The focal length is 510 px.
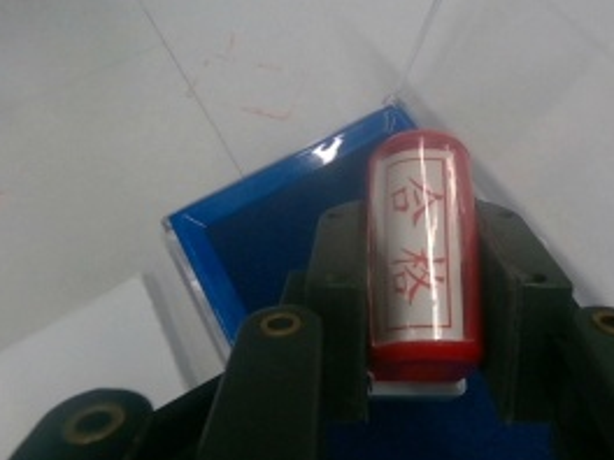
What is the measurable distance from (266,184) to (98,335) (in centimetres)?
6.7

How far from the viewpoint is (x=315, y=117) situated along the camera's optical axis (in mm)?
190

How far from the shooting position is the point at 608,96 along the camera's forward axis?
0.18 meters

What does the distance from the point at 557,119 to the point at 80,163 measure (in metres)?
0.18

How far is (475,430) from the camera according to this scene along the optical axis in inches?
4.78

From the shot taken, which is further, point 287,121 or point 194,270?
point 287,121

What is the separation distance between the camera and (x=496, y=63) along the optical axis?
19.0cm

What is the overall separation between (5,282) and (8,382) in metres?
0.04

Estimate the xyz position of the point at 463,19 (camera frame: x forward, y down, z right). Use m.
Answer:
(0.201, -0.088, 0.065)

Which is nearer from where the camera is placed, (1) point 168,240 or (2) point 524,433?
(2) point 524,433

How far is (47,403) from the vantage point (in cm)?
15.3

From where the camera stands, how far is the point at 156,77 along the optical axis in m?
0.21

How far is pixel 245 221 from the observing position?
0.16 m

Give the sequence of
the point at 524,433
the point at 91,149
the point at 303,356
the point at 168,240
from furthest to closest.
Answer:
the point at 91,149 > the point at 168,240 > the point at 524,433 > the point at 303,356

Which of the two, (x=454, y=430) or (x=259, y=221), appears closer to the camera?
(x=454, y=430)

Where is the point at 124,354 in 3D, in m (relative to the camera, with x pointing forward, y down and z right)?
(0.156, 0.036, -0.052)

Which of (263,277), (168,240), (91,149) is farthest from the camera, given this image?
(91,149)

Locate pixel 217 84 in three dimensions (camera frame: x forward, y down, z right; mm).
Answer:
(203, -57, -34)

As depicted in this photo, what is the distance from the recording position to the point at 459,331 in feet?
0.26

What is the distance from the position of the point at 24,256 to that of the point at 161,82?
8.1 centimetres

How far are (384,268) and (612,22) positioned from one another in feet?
0.58

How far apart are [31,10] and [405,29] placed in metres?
0.16

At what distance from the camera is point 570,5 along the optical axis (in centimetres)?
19.5
